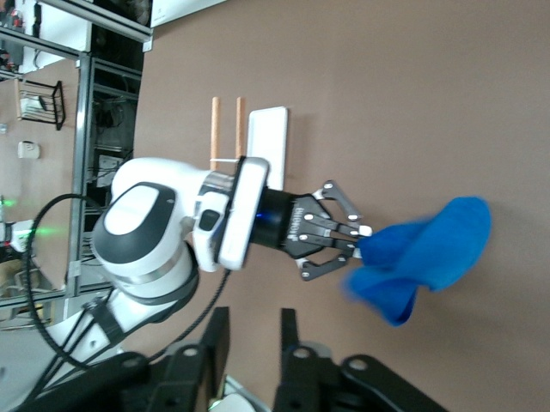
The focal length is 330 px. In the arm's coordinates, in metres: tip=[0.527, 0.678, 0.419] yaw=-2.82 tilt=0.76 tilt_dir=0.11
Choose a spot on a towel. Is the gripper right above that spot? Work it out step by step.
Towel: at (430, 257)
Going straight down, the gripper lands at: (443, 261)
Offset right in the image: about -0.011 m
Offset up in the image: about 0.005 m
Image right, in the arm's axes = (cos(yaw), sin(yaw)) = (cos(-2.82), sin(-2.82)) = (-0.949, -0.316)
Image up, in the arm's axes = (-sin(yaw), cos(yaw)) = (0.316, -0.949)
Move = offset right * image right + offset up * image up = -0.011 * (-0.949, -0.316) + 0.005 * (0.316, -0.949) = (0.012, -0.001) m
Target = tip + move = (0.527, 0.678) + (0.012, -0.001) = (0.539, 0.677) m
Length of the move = sqrt(0.012^2 + (-0.001)^2) = 0.012 m
Lined up (within 0.02 m)? 0.012 < 0.02, so yes
